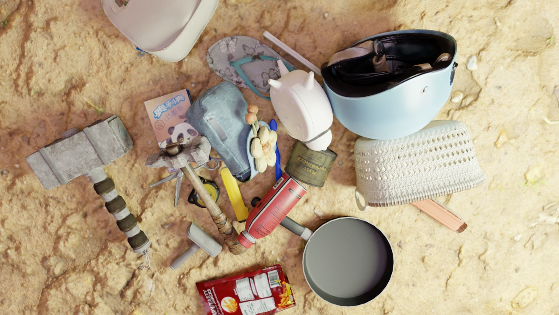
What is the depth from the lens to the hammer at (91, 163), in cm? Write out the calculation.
Edges: (63, 133), (149, 266)
Real size across the line of sight ≈ 32.4 cm
Apparent size = √((149 - 63)² + (266 - 133)²) = 158 px
Focal length ≈ 400 px
Distance = focal length · real size / apparent size = 400 · 32.4 / 158 = 82.0 cm
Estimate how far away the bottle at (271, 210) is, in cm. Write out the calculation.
Edges: (296, 181), (240, 244)
Real size across the line of sight ≈ 17.7 cm
Apparent size = √((296 - 240)² + (244 - 181)²) = 84 px
Distance = focal length · real size / apparent size = 400 · 17.7 / 84 = 84.3 cm
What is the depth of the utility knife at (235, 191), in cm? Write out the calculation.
Edges: (224, 166), (245, 221)
Real size across the line of sight ≈ 12.6 cm
Apparent size = √((245 - 224)² + (221 - 166)²) = 59 px
Distance = focal length · real size / apparent size = 400 · 12.6 / 59 = 85.4 cm
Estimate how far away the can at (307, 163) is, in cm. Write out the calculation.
Edges: (290, 155), (329, 171)
Real size across the line of sight ≈ 8.8 cm
Apparent size = √((329 - 290)² + (171 - 155)²) = 42 px
Distance = focal length · real size / apparent size = 400 · 8.8 / 42 = 83.8 cm
